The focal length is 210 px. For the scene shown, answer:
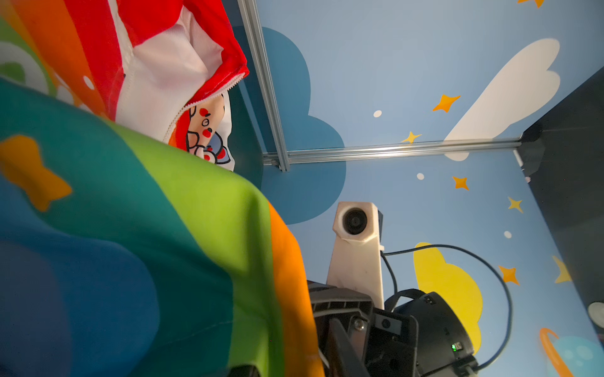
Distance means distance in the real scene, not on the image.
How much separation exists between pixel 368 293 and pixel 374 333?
3.0 cm

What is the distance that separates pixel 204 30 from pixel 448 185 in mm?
789

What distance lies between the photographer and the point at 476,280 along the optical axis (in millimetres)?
610

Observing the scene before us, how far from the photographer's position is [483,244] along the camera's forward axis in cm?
64.1

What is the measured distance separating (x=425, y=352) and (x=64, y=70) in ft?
1.087

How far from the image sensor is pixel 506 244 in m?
0.635

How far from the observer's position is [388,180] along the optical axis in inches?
29.35

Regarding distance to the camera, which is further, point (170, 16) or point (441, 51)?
point (441, 51)

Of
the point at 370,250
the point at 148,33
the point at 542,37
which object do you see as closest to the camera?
the point at 370,250

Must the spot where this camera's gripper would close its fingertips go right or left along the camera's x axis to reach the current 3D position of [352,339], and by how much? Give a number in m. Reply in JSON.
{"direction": "right", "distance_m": 0.036}

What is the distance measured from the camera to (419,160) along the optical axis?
759 mm

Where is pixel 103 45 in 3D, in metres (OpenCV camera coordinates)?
(-0.146, -0.114, 0.159)

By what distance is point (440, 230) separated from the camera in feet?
2.198

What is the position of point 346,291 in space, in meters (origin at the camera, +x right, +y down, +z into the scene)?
(0.033, 0.053, 0.142)

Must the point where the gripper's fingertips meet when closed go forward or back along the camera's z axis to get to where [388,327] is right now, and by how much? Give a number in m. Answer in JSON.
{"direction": "forward", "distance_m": 0.058}

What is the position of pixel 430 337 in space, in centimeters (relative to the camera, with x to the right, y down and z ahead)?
(11.9, 10.9, 18.7)

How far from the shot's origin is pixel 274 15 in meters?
0.434

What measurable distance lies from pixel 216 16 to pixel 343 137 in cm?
54.3

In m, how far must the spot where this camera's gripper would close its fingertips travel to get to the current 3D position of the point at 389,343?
0.083

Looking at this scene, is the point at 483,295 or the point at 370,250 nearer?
the point at 370,250

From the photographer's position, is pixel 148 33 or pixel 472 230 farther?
pixel 472 230

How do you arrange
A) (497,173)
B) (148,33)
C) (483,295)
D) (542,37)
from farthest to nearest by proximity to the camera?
(497,173) → (483,295) → (542,37) → (148,33)

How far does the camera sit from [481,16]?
0.431 meters

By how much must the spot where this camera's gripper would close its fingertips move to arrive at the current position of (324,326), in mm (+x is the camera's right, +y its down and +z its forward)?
(16, 14, 28)

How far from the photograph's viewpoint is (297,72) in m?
0.540

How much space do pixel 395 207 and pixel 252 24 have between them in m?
0.613

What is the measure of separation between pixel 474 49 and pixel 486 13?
2.67 inches
